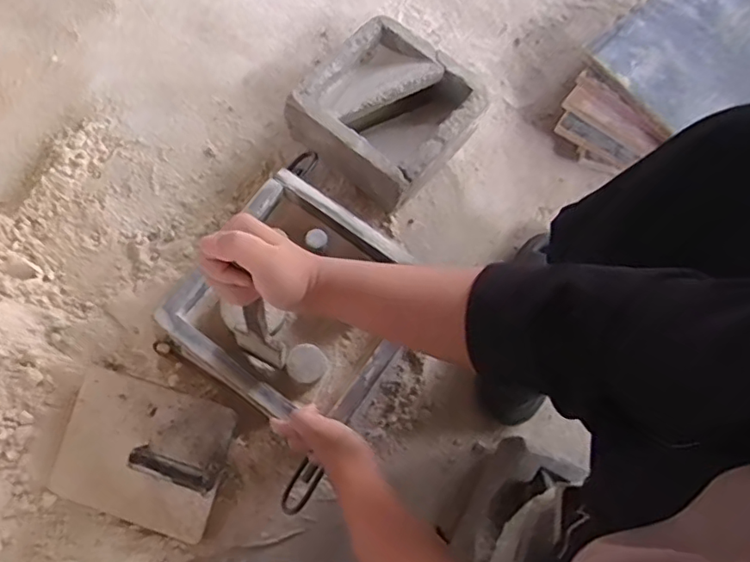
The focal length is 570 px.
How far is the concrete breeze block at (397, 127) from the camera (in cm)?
79.0
